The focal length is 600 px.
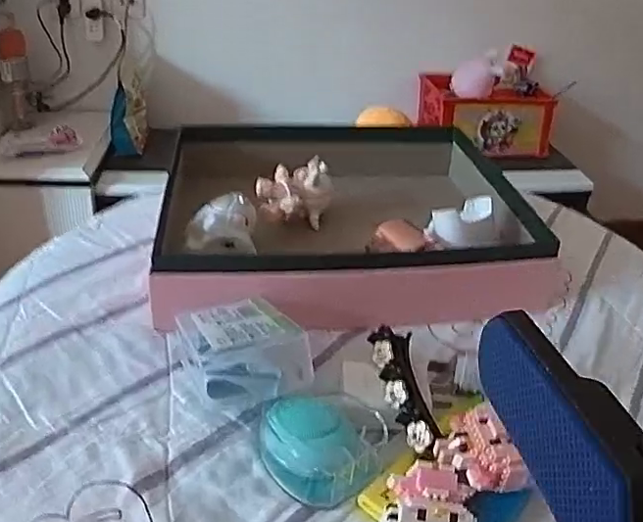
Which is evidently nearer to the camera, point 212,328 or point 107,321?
point 212,328

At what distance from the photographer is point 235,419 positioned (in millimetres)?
328

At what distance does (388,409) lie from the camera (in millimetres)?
319

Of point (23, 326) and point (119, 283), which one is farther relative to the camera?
point (119, 283)

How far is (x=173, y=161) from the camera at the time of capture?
1.623 ft

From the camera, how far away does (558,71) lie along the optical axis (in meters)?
1.61

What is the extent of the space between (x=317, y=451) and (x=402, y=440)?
50 mm

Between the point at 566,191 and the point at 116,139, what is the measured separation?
109.1 centimetres

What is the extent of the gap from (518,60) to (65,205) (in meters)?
1.23

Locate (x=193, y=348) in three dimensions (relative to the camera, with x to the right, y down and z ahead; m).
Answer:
(-0.068, 0.048, 0.321)

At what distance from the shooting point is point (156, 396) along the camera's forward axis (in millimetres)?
336

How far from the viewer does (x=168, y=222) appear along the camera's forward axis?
41.4 centimetres

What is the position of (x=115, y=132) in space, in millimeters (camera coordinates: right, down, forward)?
(-487, -297, 1346)

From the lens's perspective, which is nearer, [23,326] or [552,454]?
[552,454]

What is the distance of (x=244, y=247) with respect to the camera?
0.43m

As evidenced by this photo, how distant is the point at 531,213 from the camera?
44.2 cm

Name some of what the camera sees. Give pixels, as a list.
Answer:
- clear box (238, 344)

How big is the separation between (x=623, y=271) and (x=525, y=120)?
3.511 feet
